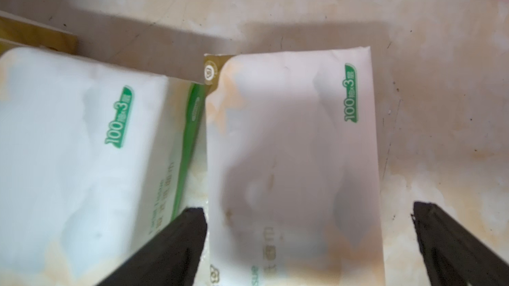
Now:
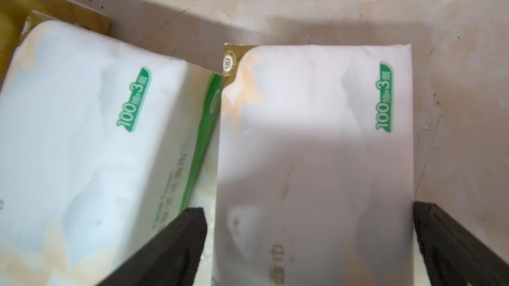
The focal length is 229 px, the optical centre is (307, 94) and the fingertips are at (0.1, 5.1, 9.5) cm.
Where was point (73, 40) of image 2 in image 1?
[46, 65]
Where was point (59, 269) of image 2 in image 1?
[63, 284]
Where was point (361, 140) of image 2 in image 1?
[333, 131]
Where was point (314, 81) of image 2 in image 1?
[288, 86]
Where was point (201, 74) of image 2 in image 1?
[181, 85]
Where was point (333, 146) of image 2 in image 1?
[309, 139]
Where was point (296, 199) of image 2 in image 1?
[281, 187]
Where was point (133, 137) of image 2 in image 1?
[123, 152]
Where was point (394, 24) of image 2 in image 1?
[356, 23]
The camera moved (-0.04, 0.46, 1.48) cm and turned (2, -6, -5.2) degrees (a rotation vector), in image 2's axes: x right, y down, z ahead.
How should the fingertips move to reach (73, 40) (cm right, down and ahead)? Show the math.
In image 1: (46, 65)
Lens distortion: small
With the camera's turn undone = (46, 65) rotated by (-2, 6, 5.2) degrees = (99, 56)
Parallax in x = 99 − 73 = 26 px
Pixels from centre = 99 − 307 = -208 px
Depth = (focal length × move right − pixels from centre × move ahead) / parallax = (229 × (-0.04) − (-208) × 1.48) / 26 = (-9.16 − (-307.84)) / 26 = 298.68 / 26 = 11.5 cm
Right of the camera ≈ -11.8 cm
Down from the camera ≈ -2.5 cm
From the fingertips = (right, down, depth) − fingertips = (-11.8, -2.5, 11.5) − (0.1, 5.1, 9.5) = (-11.9, -7.6, 2.0) cm
Between the fingers? no
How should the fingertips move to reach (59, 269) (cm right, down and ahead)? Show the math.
In image 1: (63, 284)
Lens distortion: small
With the camera's turn undone = (63, 284) rotated by (-2, 6, 5.2) degrees = (89, 257)
Parallax in x = 89 − 59 = 30 px
Pixels from centre = 89 − 307 = -218 px
Depth = (focal length × move right − pixels from centre × move ahead) / parallax = (229 × (-0.04) − (-218) × 1.48) / 30 = (-9.16 − (-322.64)) / 30 = 313.48 / 30 = 10.4 cm
Right of the camera ≈ -11.3 cm
Down from the camera ≈ 7.4 cm
From the fingertips = (right, down, depth) − fingertips = (-11.3, 7.4, 10.4) − (0.1, 5.1, 9.5) = (-11.4, 2.3, 0.9) cm
Between the fingers? no
